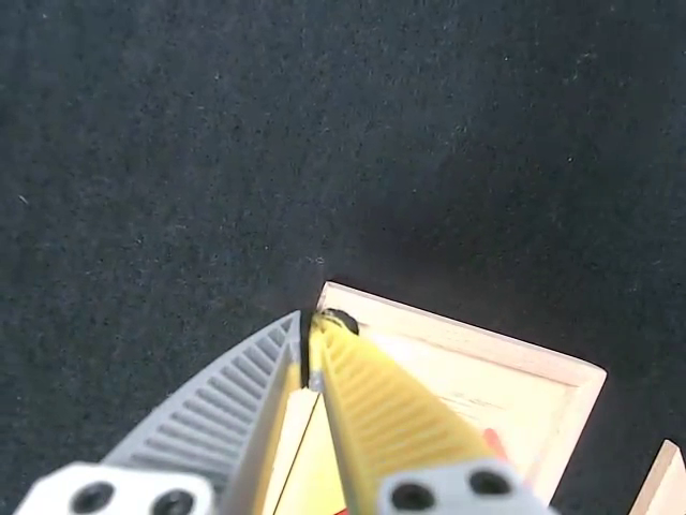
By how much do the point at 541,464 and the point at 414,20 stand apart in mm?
175

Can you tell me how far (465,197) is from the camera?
175mm

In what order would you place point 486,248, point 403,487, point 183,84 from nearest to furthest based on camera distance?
1. point 403,487
2. point 183,84
3. point 486,248

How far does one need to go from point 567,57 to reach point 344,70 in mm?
79

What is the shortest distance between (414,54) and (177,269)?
0.353 feet

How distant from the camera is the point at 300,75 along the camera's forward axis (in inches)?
6.33

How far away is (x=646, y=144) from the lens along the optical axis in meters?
0.181

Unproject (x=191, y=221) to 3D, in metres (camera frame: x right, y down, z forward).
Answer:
(-0.047, -0.010, 0.163)

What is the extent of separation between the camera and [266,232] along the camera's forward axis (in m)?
0.166

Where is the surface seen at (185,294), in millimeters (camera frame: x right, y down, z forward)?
(-50, 15, 167)

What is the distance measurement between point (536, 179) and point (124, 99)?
0.144 m

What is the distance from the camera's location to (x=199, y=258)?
0.165 m

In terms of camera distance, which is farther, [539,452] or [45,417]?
[539,452]

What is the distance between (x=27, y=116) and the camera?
0.502 ft

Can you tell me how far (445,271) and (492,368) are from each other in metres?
0.042

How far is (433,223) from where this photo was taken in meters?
0.175

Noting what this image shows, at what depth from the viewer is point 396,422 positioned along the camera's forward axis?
3.67 inches

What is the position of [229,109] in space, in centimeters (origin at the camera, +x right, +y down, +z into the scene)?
(-3.3, -4.6, 16.0)

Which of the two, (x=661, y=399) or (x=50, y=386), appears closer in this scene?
(x=50, y=386)

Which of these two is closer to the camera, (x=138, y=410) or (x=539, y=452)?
(x=138, y=410)

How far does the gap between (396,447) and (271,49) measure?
12.7 cm

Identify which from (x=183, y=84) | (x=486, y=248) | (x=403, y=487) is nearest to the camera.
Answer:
(x=403, y=487)

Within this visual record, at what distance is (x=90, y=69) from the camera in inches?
6.02
